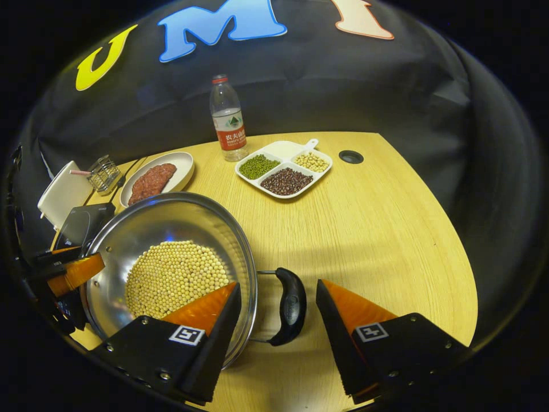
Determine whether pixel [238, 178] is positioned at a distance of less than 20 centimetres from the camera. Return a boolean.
False

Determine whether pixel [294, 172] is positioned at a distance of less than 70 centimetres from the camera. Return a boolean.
True

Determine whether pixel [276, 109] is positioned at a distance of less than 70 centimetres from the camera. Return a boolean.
True

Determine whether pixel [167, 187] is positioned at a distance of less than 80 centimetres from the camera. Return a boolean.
True

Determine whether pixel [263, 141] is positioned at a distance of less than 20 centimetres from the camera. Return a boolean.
False

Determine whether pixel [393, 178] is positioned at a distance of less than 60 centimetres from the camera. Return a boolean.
True

